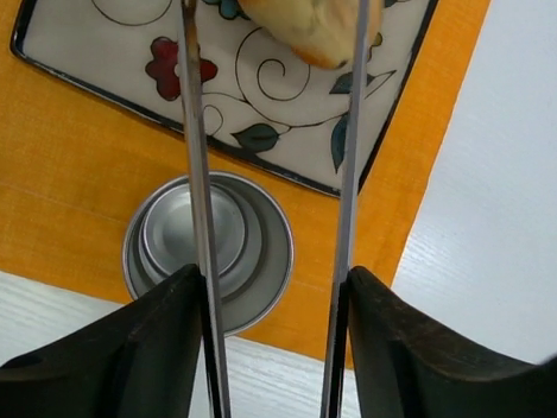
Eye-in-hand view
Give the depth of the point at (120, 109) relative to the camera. 10.5 in
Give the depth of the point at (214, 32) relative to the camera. 10.8 in
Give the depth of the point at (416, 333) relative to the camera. 3.5 in
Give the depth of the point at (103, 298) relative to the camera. 10.8 in
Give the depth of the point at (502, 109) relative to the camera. 13.7 in
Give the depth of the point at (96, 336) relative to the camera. 3.5 in
